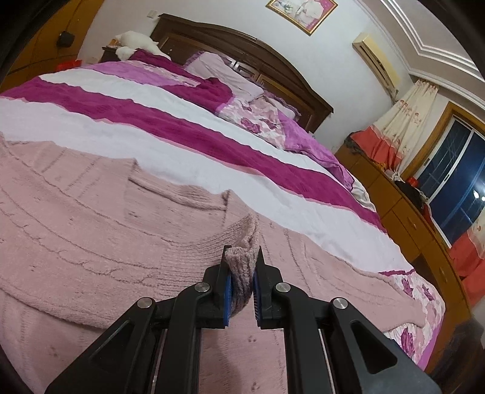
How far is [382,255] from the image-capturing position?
382 millimetres

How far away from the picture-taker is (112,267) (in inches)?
4.49

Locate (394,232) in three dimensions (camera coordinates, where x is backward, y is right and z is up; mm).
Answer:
(-1241, 1349, -256)

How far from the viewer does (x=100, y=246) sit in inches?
4.70

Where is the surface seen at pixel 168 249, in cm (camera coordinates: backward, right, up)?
(-15.9, -6.8, -4.2)

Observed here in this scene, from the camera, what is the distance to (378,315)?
0.216m

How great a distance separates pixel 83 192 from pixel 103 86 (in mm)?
487

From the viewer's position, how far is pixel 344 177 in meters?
0.707

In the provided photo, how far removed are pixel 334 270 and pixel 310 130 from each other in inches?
78.43

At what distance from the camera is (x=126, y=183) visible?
185mm

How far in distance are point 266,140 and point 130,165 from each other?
1.742 ft

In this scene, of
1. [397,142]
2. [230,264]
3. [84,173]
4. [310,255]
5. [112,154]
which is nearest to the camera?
[230,264]

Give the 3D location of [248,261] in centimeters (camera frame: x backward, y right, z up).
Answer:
(-9.7, 0.3, -3.1)

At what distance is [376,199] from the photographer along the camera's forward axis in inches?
59.08

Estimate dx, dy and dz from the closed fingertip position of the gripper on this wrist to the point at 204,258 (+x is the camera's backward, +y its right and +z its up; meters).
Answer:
(-0.024, -0.033, -0.012)

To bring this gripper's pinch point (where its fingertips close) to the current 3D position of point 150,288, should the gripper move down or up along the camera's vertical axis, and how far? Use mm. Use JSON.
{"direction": "down", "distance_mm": 31}

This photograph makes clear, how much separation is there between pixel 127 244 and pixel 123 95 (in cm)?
47.8

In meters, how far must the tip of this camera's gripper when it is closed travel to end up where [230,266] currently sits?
0.034

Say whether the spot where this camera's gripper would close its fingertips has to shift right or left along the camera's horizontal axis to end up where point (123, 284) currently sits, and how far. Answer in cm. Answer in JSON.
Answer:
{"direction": "left", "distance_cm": 8.9}

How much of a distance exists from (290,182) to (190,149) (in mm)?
263

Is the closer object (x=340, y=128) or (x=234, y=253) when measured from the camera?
(x=234, y=253)

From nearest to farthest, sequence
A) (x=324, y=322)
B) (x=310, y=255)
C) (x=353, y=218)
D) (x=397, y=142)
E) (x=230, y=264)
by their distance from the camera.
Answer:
(x=324, y=322) < (x=230, y=264) < (x=310, y=255) < (x=353, y=218) < (x=397, y=142)

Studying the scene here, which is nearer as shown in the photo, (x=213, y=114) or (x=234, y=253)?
(x=234, y=253)

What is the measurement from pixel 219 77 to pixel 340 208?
1.439 meters

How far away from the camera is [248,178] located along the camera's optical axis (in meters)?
0.348

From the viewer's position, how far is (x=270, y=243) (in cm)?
24.0

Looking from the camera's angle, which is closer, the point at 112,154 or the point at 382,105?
the point at 112,154
